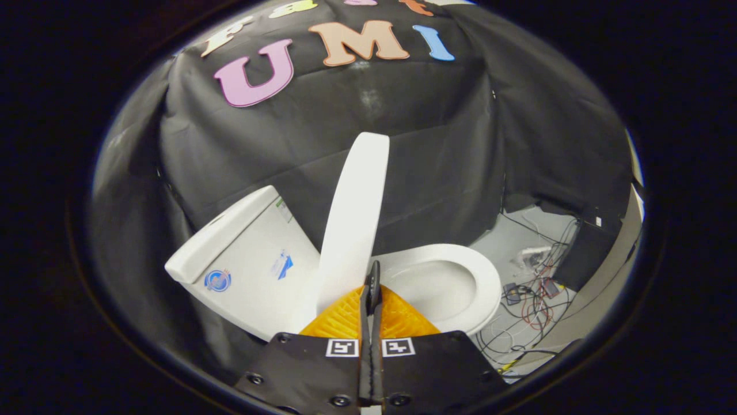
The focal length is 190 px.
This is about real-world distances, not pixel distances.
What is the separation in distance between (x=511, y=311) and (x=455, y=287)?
404 millimetres

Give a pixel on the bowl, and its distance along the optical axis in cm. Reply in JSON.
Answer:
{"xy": [434, 288], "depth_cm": 40.7}

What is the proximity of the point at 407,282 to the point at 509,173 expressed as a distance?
3.161 ft

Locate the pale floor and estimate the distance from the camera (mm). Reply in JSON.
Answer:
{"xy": [512, 230], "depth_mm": 834}

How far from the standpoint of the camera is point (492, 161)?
0.77 metres

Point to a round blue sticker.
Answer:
(218, 280)

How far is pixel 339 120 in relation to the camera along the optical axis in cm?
53.5

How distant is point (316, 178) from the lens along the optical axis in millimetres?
599

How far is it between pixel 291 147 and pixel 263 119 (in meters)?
0.16

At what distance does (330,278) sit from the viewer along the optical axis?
0.13m

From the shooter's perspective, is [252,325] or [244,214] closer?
[252,325]

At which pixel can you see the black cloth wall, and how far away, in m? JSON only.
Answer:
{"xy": [437, 150], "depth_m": 0.674}

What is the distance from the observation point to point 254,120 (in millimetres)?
450

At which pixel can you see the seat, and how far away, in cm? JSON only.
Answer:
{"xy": [481, 273], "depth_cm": 31.9}

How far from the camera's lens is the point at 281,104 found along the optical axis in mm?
452

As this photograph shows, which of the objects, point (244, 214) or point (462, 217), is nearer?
point (244, 214)

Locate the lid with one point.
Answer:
(354, 222)

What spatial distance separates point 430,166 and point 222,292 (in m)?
0.76

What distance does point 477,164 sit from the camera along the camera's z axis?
73.9cm

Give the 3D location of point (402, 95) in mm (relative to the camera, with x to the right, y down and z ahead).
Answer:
(102, -486, 535)

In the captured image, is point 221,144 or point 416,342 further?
point 221,144

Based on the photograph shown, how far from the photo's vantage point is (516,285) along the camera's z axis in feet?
1.81

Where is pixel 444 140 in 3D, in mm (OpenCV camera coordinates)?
(288, -342, 667)
